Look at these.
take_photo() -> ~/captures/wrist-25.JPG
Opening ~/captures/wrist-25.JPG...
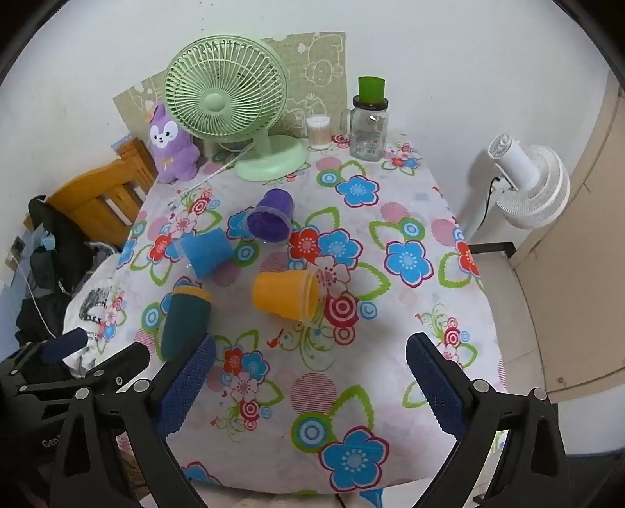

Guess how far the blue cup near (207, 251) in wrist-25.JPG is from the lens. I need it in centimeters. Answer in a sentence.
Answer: In camera coordinates, the blue cup near (207, 251) in wrist-25.JPG has a depth of 34.6 cm.
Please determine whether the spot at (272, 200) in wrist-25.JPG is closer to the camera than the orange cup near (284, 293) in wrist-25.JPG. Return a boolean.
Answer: False
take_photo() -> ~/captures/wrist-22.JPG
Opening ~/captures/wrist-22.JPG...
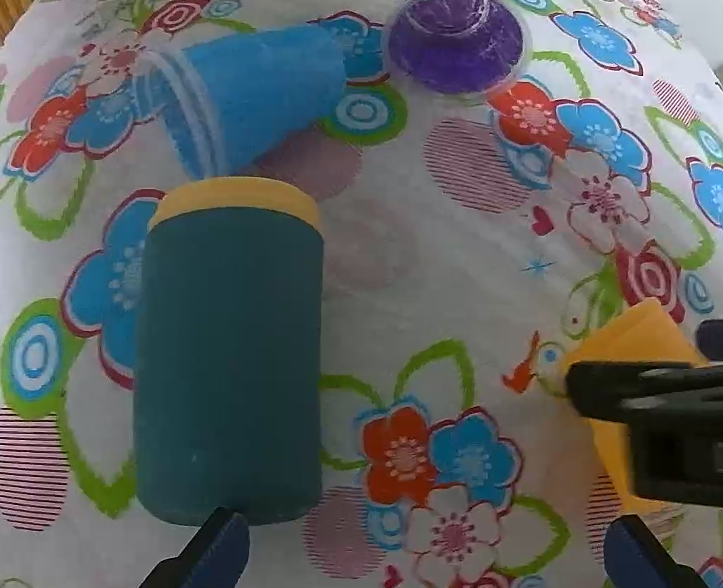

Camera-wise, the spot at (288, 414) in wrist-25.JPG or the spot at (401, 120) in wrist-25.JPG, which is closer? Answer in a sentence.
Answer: Weighing the spot at (288, 414) in wrist-25.JPG against the spot at (401, 120) in wrist-25.JPG for camera distance, the nearer is the spot at (288, 414) in wrist-25.JPG.
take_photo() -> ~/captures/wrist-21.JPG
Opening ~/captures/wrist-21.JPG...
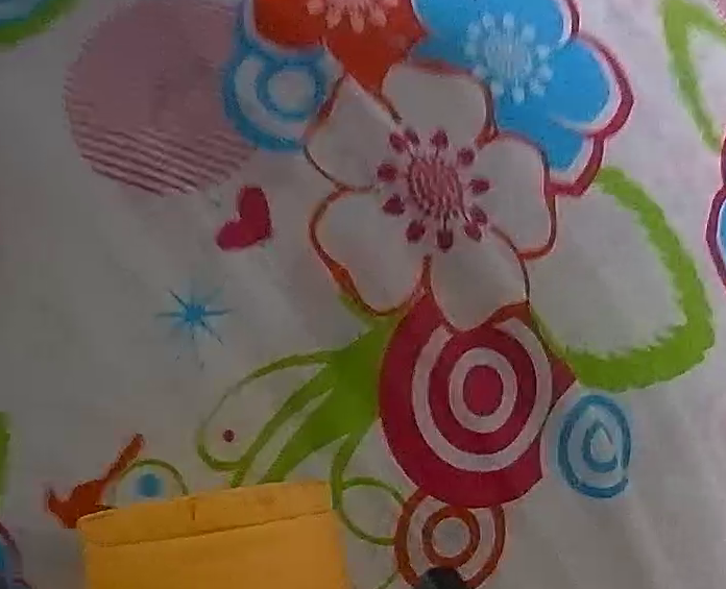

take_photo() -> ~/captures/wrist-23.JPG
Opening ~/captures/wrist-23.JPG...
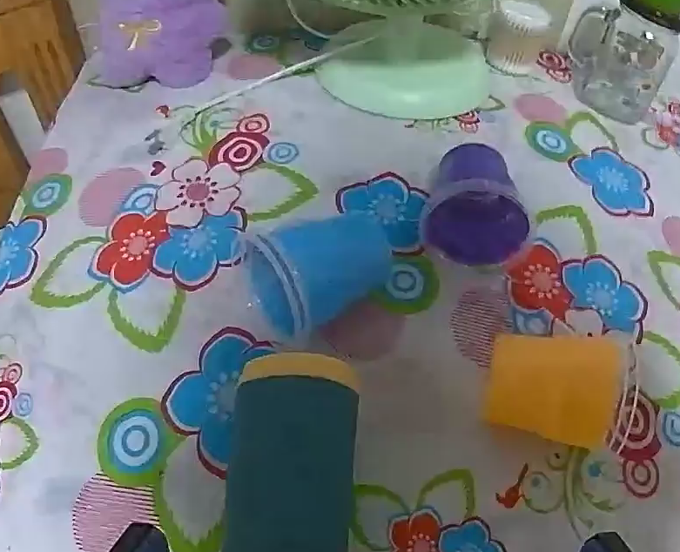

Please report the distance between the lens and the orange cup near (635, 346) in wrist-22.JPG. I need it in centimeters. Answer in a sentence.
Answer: The orange cup near (635, 346) in wrist-22.JPG lies at roughly 14.4 cm from the camera.
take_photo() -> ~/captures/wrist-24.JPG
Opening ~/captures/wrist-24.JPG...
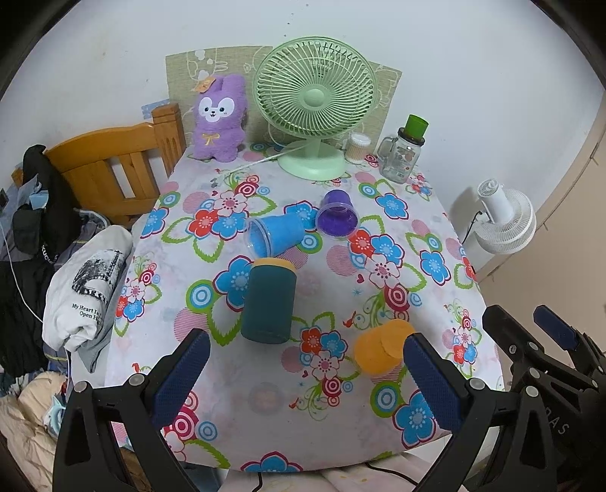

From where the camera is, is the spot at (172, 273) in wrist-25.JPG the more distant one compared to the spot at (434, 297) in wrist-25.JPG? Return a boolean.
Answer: True
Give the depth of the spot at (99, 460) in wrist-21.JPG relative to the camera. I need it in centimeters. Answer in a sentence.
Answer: Looking through the camera, the spot at (99, 460) in wrist-21.JPG is about 14.8 cm away.
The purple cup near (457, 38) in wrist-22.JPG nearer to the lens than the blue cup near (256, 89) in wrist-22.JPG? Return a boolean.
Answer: False
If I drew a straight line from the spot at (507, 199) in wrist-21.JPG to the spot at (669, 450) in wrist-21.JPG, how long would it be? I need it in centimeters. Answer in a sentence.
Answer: The distance separating the spot at (507, 199) in wrist-21.JPG and the spot at (669, 450) in wrist-21.JPG is roughly 8.5 cm.
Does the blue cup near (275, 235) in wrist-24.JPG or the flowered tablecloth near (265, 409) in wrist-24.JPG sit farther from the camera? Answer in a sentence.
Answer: Of the blue cup near (275, 235) in wrist-24.JPG and the flowered tablecloth near (265, 409) in wrist-24.JPG, the camera is farther from the blue cup.
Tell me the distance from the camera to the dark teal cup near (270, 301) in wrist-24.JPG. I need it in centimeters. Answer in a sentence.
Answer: Looking through the camera, the dark teal cup near (270, 301) in wrist-24.JPG is about 29.3 cm away.
